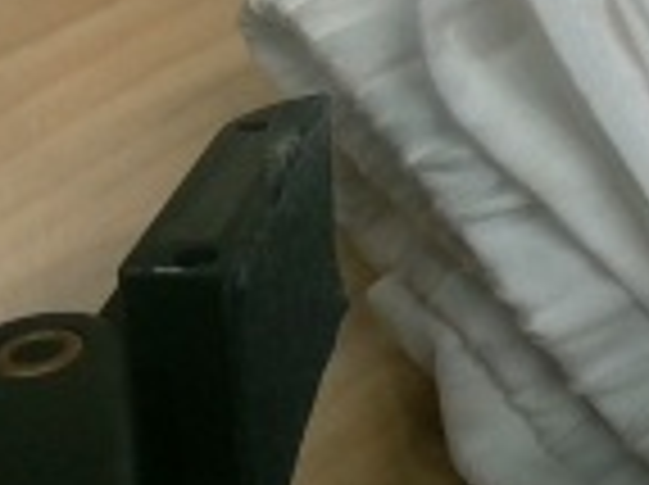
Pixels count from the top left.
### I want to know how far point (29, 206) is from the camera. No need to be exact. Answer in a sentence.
The depth is 14cm.

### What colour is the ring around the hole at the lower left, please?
The ring is a coppery brown colour.

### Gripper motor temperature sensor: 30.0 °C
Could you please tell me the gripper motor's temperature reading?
The gripper motor's temperature reading is 30.0 °C.

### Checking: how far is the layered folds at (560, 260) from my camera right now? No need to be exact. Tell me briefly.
Maybe 10cm.

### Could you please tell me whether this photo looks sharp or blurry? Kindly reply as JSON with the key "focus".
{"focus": "blurry"}

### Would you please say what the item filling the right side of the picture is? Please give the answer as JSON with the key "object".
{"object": "folded cloth"}

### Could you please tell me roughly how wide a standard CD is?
About 12 centimetres

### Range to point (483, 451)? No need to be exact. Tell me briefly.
Somewhere near 10cm.

